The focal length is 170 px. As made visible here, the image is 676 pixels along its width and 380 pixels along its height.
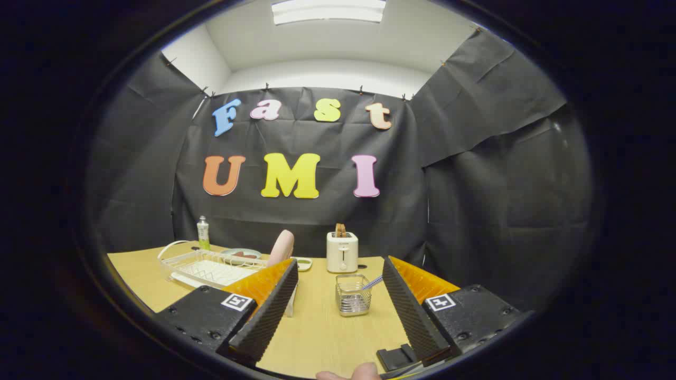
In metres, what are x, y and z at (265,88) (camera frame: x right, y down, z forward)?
(-0.625, -0.991, 1.003)

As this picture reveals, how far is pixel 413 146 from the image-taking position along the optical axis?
107.7 cm

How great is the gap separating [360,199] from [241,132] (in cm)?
95.4

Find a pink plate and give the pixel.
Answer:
(280, 248)

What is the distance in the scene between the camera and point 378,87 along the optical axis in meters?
1.189

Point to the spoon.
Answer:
(374, 282)

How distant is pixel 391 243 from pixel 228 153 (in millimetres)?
1240

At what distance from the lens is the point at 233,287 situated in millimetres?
74

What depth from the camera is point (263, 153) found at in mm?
944

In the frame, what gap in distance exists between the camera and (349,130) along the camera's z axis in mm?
1065

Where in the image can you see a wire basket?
(353,295)

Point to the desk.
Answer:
(322,332)

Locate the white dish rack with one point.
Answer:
(208, 269)

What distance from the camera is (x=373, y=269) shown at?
62.7 centimetres

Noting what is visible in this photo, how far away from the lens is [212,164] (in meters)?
0.861

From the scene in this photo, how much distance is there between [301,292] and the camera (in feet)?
1.346

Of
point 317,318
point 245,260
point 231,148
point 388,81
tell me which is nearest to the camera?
point 317,318

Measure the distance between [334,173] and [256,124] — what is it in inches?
26.76

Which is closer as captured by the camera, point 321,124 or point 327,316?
point 327,316

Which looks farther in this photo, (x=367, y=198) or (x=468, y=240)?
(x=367, y=198)

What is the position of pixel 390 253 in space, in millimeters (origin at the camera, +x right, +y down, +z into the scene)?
(300, 421, 985)

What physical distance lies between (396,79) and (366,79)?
0.306 m
